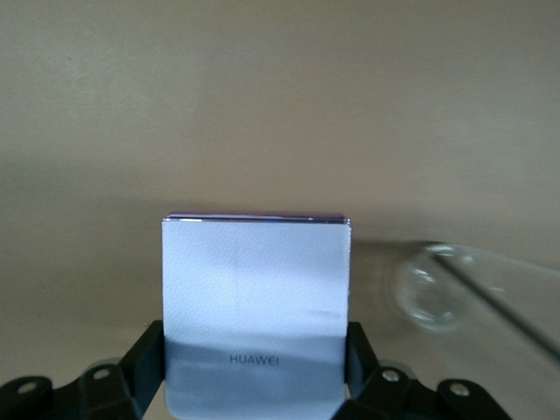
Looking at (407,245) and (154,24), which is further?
(407,245)

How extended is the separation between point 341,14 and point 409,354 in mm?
238

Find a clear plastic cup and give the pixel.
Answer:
[437,293]

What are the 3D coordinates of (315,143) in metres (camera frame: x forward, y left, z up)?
(0.219, -0.021, 0.044)

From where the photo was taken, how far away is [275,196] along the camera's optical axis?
0.22 meters

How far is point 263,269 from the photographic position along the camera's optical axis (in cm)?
13.3

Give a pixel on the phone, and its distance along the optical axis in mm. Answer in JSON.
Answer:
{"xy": [255, 298], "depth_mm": 134}

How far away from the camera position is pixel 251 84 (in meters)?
0.21

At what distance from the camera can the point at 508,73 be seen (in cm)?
21.6

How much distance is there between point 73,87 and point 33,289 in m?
0.14

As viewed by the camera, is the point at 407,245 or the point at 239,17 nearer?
the point at 239,17

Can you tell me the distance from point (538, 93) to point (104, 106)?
279mm

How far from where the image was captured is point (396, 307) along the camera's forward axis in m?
0.24

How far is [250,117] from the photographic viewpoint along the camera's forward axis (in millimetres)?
215

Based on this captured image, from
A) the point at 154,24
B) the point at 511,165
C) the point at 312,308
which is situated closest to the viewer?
the point at 312,308

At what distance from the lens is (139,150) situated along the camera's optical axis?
21.6 centimetres

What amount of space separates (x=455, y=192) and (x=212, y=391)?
0.19 metres

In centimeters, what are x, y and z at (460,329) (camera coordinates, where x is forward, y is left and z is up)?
(24.6, -13.1, -8.7)

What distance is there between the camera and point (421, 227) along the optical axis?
232mm
